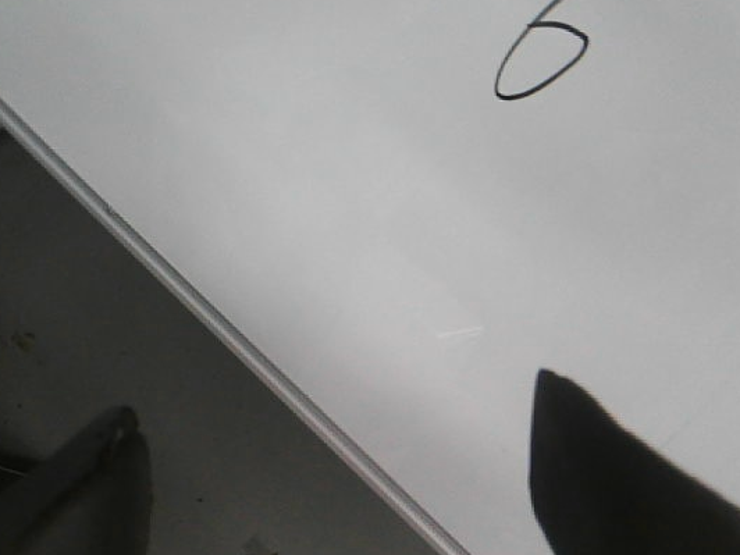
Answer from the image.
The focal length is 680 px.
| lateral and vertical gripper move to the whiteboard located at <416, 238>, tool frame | Right 1.6 inches / down 1.8 inches. |
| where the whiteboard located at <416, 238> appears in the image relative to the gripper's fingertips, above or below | Above. |
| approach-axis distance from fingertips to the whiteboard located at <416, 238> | 10.1 inches. |
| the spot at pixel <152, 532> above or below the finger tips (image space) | Below. |
